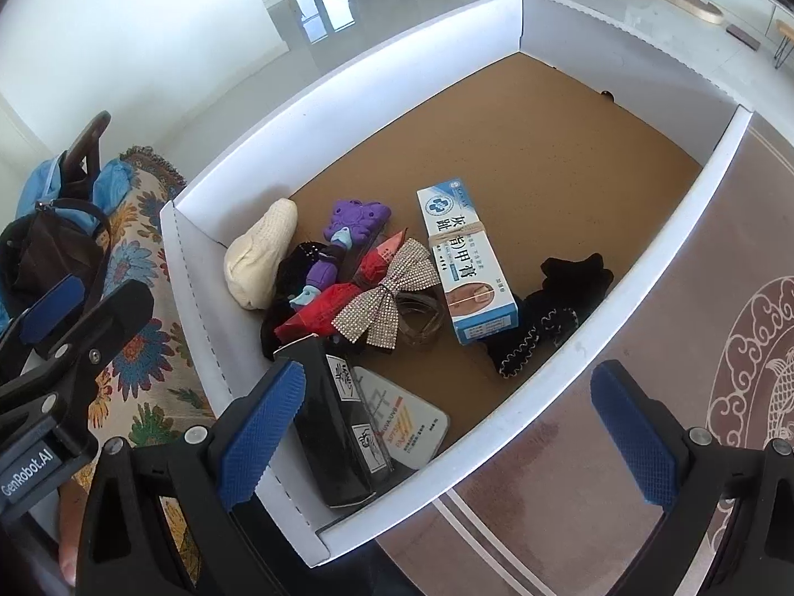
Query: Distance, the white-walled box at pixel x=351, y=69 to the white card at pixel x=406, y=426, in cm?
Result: 29.9 centimeters
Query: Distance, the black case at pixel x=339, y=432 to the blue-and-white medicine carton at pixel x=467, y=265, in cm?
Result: 13.0 centimeters
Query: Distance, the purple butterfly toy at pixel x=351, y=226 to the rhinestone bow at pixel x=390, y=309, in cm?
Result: 9.6 centimeters
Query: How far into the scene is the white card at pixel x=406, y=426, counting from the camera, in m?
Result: 0.217 meters
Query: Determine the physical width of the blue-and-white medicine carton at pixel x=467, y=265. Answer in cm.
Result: 3.9 centimeters
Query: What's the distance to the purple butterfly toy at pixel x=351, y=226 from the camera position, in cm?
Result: 27.6 centimeters
